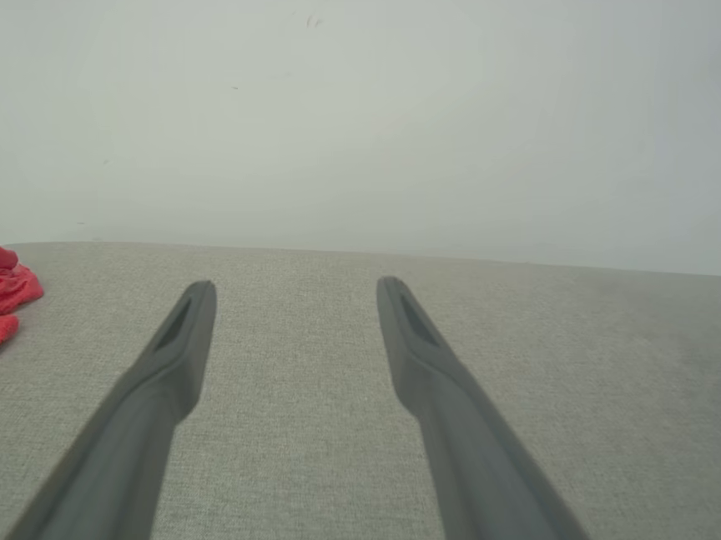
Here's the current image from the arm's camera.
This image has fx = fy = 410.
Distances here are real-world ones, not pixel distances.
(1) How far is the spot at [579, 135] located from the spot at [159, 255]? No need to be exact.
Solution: 63cm.
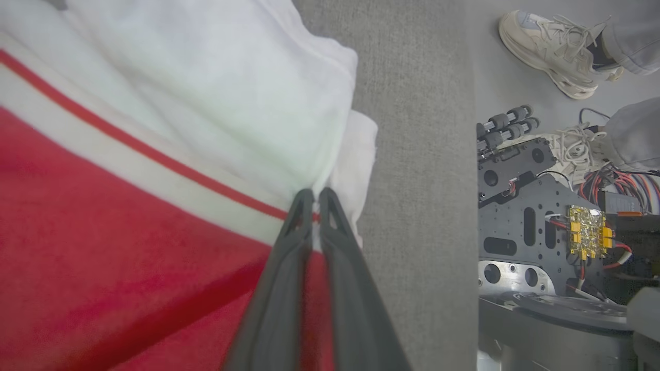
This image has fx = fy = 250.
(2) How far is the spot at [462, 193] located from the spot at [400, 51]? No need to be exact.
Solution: 9cm.
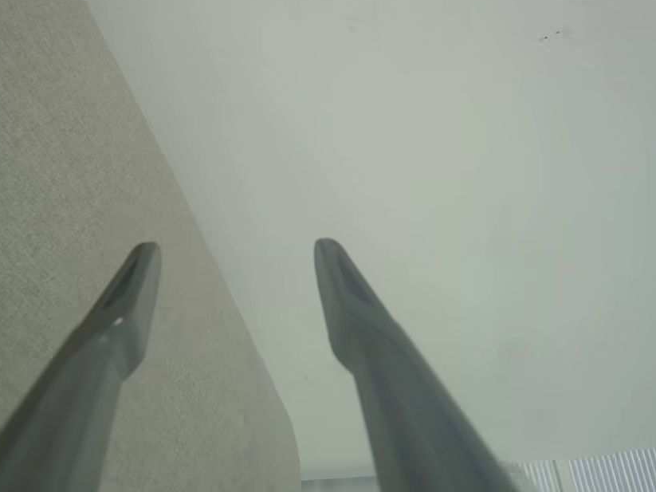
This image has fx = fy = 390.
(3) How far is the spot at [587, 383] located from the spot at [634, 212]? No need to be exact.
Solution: 51cm.
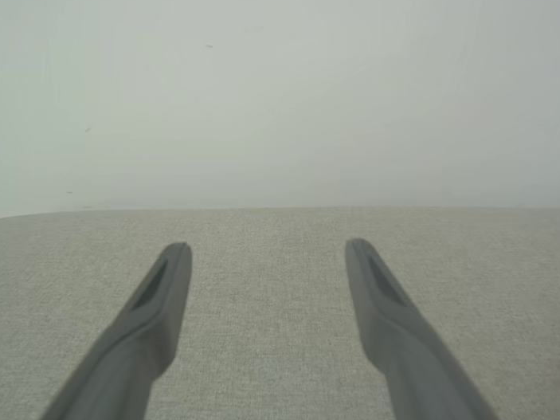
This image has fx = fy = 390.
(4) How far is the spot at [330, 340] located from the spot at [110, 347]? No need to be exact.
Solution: 21cm.
